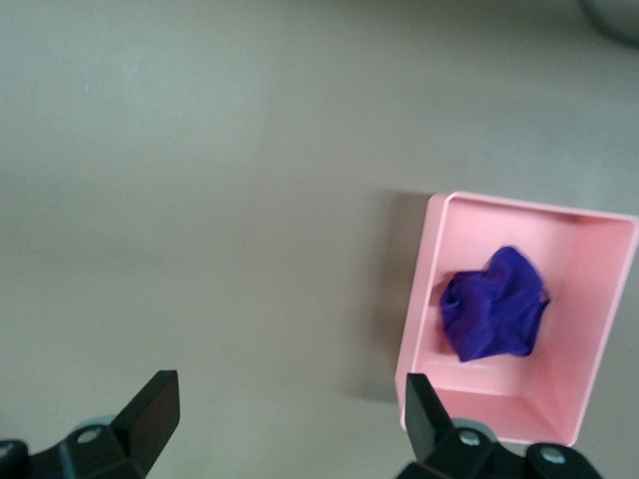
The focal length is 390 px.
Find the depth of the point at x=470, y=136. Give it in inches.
21.1 in
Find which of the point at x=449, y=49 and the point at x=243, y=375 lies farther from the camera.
the point at x=243, y=375
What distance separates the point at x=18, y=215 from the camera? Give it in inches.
21.9 in
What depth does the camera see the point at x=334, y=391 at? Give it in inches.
24.2 in
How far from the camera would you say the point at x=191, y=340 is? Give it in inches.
23.4 in
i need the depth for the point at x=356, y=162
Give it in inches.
21.3 in
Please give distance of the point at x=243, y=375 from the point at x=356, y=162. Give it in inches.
14.6 in
